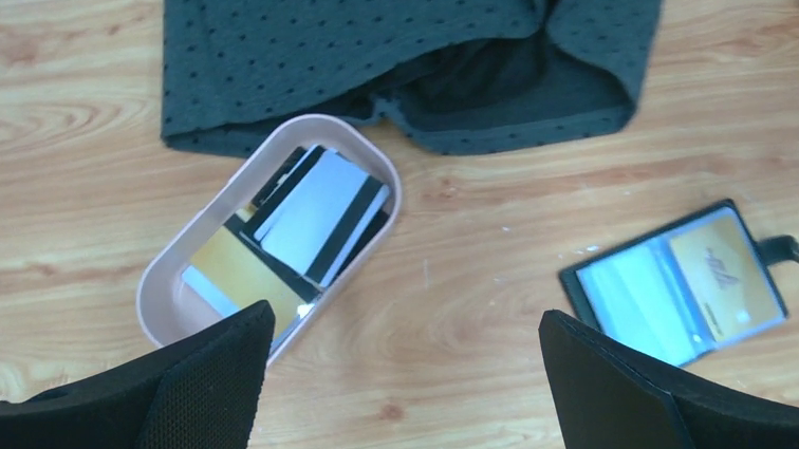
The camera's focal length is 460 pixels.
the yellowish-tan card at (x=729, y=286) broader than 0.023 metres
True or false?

True

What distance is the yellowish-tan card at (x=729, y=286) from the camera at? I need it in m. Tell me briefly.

About 0.344 metres from the camera.

